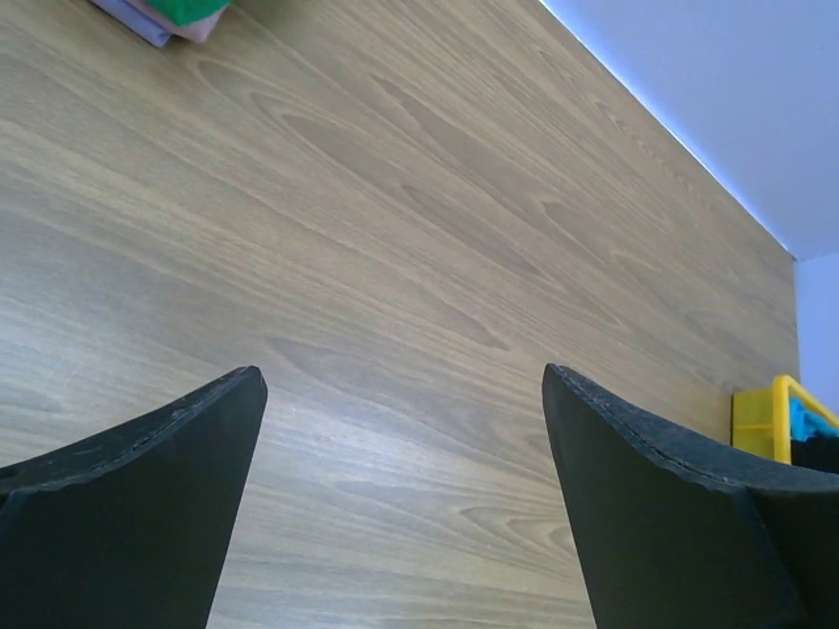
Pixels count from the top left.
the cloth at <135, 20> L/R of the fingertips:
left
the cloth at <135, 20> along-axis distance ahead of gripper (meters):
0.228
